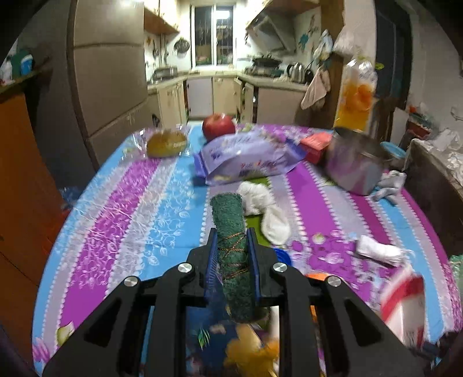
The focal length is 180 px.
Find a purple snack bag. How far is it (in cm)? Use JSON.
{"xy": [248, 157], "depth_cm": 27.1}
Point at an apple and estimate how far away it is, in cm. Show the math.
Position in the image: (218, 126)
Edges: (202, 131), (232, 120)
Span in the image = sqrt((232 - 202)**2 + (131 - 120)**2) = 32 px
True span ~ 7.0 cm
Depth = focal length * true span / span in the image = 180 * 7.0 / 32 = 39.4 cm
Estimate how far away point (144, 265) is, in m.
0.180
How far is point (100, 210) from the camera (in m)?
0.241
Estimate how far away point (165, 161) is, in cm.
35.0
